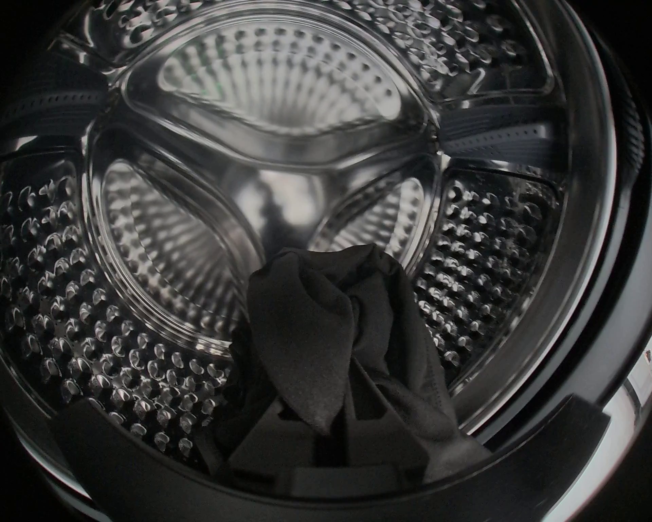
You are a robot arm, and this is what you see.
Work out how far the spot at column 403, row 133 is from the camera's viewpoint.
The spot at column 403, row 133 sits about 19.1 centimeters away.
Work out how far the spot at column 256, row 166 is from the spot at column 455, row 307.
Estimated: 31.1 centimeters.
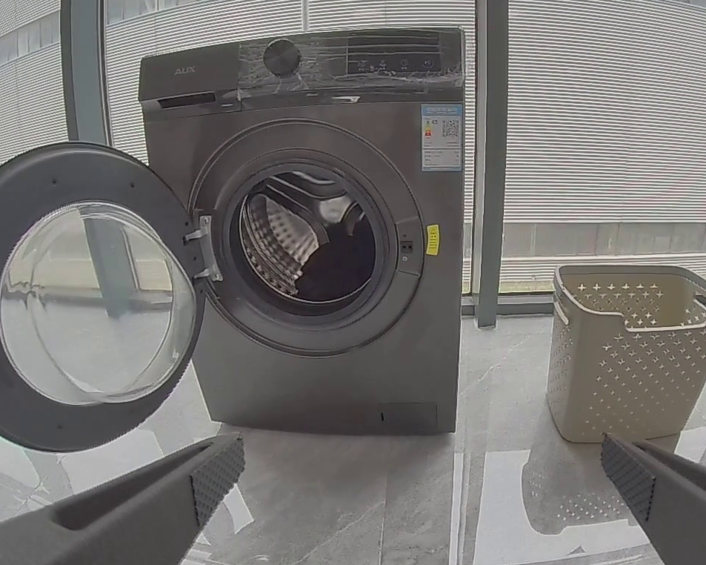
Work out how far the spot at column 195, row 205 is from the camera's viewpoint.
The spot at column 195, row 205 sits about 70.0 centimeters away.
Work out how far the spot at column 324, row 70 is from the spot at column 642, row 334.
Estimated: 73.7 centimeters.
